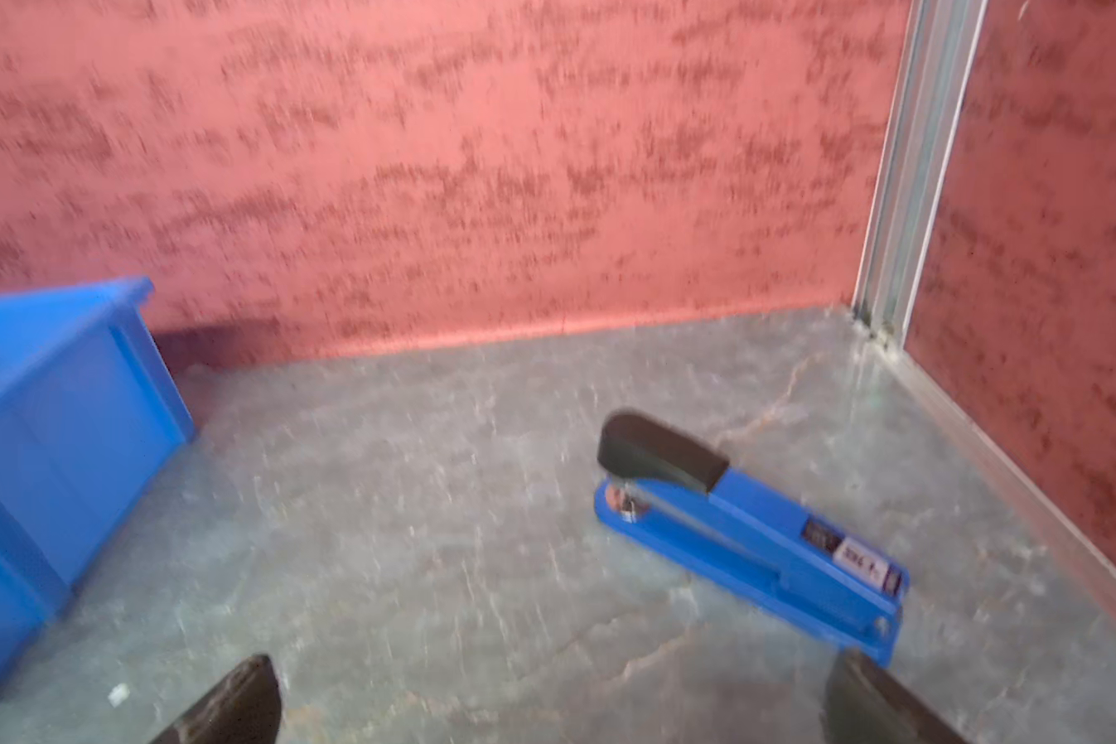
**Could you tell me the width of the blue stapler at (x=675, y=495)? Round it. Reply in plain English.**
About 5 centimeters.

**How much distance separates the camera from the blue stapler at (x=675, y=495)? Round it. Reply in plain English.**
It's roughly 27 centimeters from the lens.

